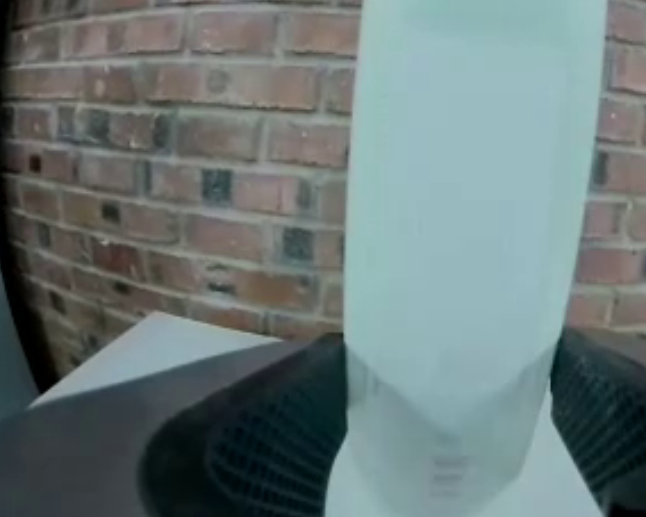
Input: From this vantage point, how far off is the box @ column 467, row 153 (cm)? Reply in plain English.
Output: The box @ column 467, row 153 is at a depth of 6.1 cm.
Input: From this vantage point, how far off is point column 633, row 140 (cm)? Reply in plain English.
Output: Point column 633, row 140 is at a depth of 25.5 cm.
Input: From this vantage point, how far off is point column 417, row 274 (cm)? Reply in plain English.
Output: Point column 417, row 274 is at a depth of 7.4 cm.
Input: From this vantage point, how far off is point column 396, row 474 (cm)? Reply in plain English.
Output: Point column 396, row 474 is at a depth of 10.3 cm.
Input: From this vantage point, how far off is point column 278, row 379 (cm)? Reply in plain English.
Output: Point column 278, row 379 is at a depth of 8.0 cm.
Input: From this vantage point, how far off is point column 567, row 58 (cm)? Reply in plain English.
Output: Point column 567, row 58 is at a depth of 4.6 cm.
